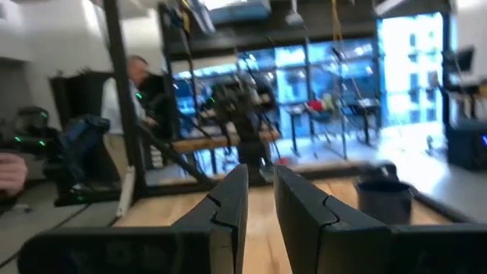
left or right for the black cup right
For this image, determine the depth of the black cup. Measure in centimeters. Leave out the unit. 42.0
